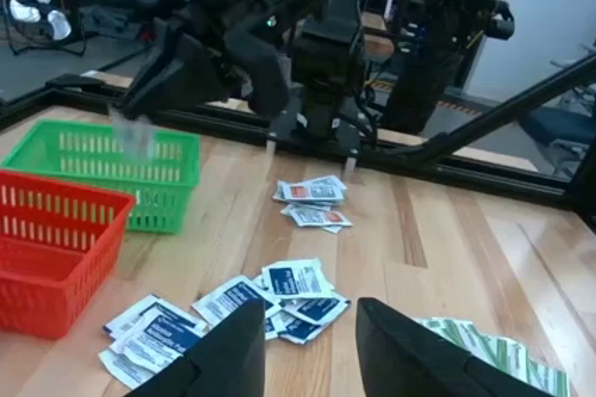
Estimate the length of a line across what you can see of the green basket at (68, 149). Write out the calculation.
Actual span ≈ 15.3 cm
Edge pixels: (1, 166), (195, 184)
Apparent span = √((195 − 1)² + (184 − 166)²) = 195 px
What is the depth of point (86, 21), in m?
3.927
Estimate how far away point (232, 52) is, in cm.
33.1
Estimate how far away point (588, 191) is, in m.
0.584
